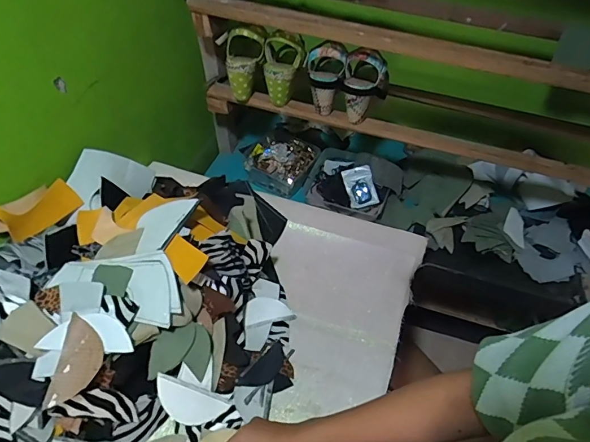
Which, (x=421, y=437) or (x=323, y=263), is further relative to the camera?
(x=323, y=263)

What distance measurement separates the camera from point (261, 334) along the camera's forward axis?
0.714 metres

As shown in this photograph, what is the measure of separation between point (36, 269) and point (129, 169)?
0.770 ft

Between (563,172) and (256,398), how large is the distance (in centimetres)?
69.4

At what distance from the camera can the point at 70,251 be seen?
675 millimetres

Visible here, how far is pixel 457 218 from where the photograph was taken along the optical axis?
1.005 m

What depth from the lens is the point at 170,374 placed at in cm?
62.7

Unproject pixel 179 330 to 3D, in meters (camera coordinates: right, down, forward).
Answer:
(-0.168, 0.161, 0.642)

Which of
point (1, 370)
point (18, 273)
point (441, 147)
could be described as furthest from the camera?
point (441, 147)

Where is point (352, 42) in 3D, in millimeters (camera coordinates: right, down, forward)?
(104, -321, 757)

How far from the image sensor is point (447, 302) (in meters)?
1.243

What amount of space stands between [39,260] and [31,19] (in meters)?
0.339

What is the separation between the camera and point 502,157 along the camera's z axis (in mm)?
819

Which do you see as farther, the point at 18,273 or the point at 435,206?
the point at 435,206

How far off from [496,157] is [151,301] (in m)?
0.681

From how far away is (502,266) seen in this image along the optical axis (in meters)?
0.926

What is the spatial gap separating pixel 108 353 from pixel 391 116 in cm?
85.8

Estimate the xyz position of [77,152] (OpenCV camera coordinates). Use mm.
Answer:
(-370, -117, 760)

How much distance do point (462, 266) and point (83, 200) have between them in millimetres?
763

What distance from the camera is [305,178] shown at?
1064 mm

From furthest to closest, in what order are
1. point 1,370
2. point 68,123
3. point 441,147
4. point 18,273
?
point 441,147
point 68,123
point 18,273
point 1,370

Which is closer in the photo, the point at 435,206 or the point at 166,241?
the point at 166,241

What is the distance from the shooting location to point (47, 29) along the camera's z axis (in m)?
0.653
